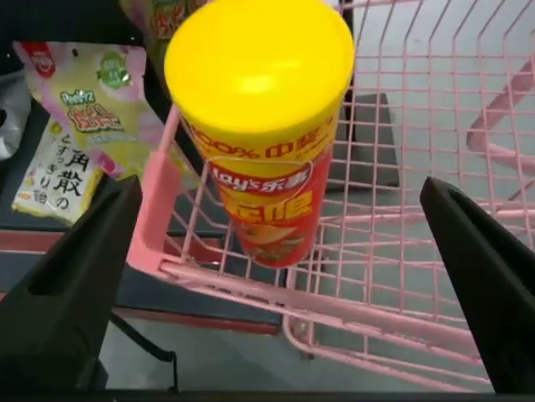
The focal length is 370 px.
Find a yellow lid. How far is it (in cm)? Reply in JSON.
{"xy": [259, 61], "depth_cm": 13.5}
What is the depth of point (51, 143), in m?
0.557
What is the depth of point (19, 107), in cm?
62.9
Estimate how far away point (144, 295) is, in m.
0.892
